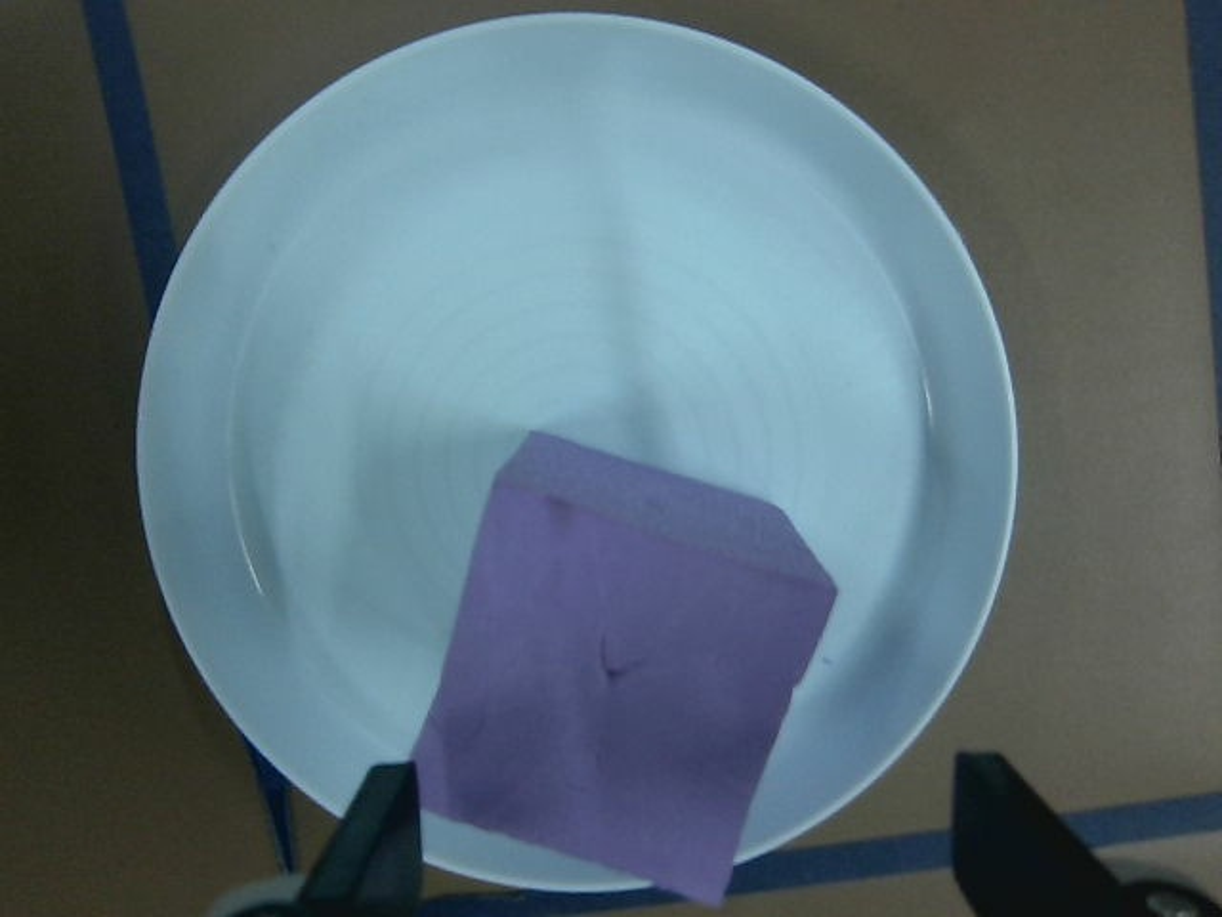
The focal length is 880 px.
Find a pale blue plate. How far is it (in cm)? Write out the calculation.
Location: (575, 230)
Endpoints: (145, 376), (1014, 474)
Span in pixels = sqrt((1014 - 145)^2 + (474 - 376)^2) = 875 px
Real span ≈ 19.8 cm
Depth = focal length * real span / span in pixels = 880 * 19.8 / 875 = 19.9 cm
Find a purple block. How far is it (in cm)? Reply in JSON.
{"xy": [621, 690], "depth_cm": 15.5}
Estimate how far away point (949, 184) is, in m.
0.205
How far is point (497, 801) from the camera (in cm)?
15.8
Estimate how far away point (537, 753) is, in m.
0.156
